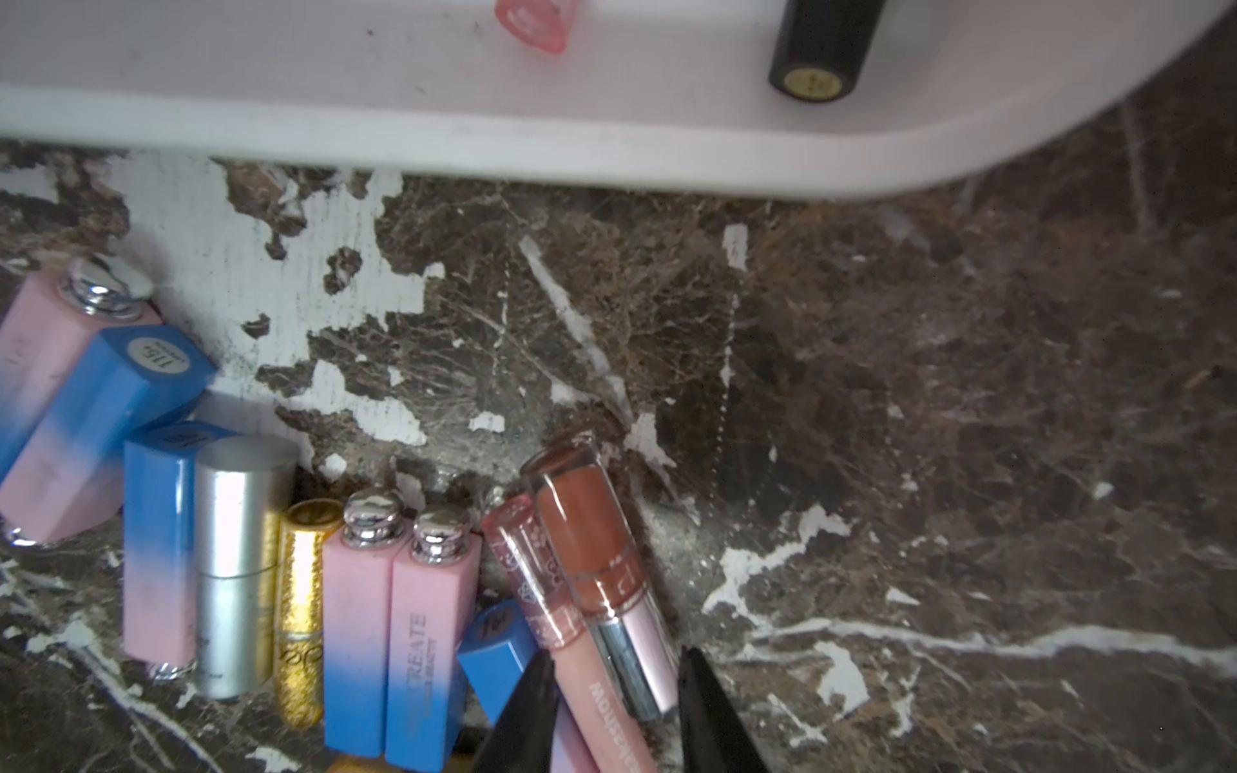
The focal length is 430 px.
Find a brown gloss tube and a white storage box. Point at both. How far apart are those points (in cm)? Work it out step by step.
Brown gloss tube: at (588, 534), depth ≈ 11.7 cm
White storage box: at (603, 147), depth ≈ 5.1 cm
Gap across the image ≈ 6.4 cm
Depth gap = 11.7 − 5.1 = 6.6 cm
Straight-line distance = √(gap across the image² + depth gap²) = √(6.4² + 6.6²) = 9.2 cm
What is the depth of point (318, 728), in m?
0.163
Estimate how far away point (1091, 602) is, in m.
0.129
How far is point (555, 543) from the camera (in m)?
0.119
